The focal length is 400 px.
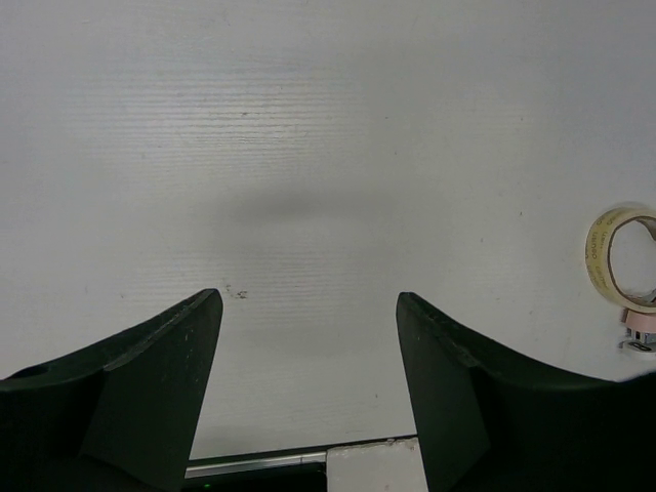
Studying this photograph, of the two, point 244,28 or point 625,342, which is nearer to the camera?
point 244,28

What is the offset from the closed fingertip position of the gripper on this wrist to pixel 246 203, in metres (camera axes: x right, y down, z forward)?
(-0.050, -0.052, 0.137)

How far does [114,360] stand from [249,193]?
214 mm

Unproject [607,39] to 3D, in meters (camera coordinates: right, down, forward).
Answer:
(0.219, -0.165, 0.306)

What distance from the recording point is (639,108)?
0.32 metres

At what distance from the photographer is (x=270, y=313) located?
1.001ft

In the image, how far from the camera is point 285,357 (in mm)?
314

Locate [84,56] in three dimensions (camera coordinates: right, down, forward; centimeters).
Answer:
(-15.3, -12.5, 25.3)

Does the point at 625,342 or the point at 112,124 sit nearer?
the point at 112,124

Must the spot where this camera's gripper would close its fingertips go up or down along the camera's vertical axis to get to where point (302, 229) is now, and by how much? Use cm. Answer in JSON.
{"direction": "up", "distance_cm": 3.4}

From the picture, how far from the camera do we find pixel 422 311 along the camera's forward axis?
0.393 feet

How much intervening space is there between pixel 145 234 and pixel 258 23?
16.3cm

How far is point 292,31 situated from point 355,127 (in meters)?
0.08

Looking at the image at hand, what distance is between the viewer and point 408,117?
29.3cm

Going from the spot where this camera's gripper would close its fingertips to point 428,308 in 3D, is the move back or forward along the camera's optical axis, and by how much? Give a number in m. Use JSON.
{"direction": "back", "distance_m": 0.027}

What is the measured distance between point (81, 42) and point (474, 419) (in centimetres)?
30.2

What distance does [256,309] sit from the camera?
0.30 meters

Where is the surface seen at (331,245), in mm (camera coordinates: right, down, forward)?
(6, -5, 303)

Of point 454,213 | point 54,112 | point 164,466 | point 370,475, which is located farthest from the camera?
point 370,475

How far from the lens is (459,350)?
0.292 feet

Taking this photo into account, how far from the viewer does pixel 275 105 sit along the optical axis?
27.7cm

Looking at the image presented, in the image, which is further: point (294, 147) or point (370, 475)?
point (370, 475)

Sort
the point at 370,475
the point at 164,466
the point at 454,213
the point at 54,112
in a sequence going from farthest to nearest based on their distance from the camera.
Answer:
1. the point at 370,475
2. the point at 454,213
3. the point at 54,112
4. the point at 164,466

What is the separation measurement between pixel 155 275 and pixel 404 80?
227 millimetres

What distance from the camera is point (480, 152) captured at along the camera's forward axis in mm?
308

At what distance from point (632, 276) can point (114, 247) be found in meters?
0.43

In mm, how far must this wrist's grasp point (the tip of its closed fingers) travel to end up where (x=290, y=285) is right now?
156
